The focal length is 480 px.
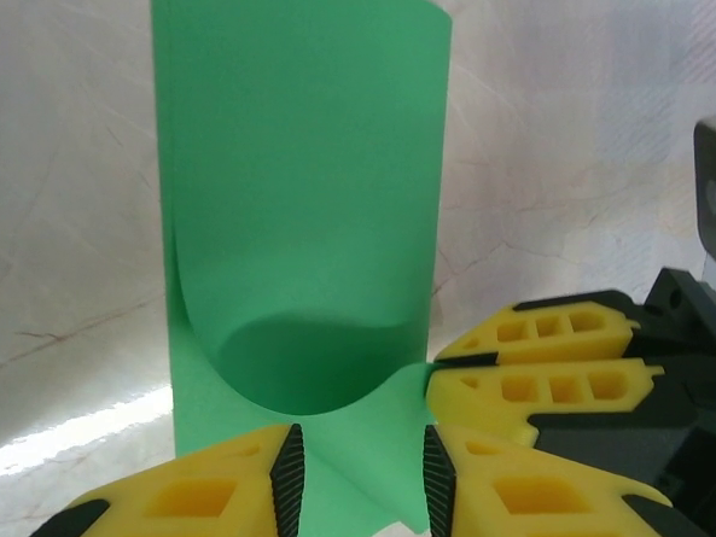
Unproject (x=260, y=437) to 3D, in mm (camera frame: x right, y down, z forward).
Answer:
(-17, 29, 82)

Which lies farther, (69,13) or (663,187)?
(663,187)

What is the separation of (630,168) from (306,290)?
10.04 inches

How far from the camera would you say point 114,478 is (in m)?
0.11

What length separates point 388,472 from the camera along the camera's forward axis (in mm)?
158

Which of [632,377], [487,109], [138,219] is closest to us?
[138,219]

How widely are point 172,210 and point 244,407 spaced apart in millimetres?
57

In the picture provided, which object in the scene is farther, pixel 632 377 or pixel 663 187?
pixel 663 187

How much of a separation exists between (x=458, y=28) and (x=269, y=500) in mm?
156

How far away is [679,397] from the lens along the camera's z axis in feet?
0.39

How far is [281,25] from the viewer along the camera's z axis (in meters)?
0.12

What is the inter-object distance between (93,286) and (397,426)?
0.330 feet

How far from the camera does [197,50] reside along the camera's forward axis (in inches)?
4.12

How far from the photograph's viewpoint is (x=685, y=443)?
0.387 ft

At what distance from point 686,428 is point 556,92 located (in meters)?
0.16

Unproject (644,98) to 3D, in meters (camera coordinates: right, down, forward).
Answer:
(0.176, -0.105, 0.288)

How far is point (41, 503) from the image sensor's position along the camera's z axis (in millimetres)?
102

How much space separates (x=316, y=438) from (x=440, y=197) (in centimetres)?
9.3

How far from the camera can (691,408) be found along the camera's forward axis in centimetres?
11.6

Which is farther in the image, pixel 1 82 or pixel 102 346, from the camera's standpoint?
pixel 102 346

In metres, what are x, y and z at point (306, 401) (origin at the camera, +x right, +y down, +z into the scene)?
(-0.016, 0.041, 0.145)

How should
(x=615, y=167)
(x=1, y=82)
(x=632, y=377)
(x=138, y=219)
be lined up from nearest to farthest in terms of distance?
1. (x=1, y=82)
2. (x=138, y=219)
3. (x=632, y=377)
4. (x=615, y=167)

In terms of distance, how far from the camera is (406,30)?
143mm
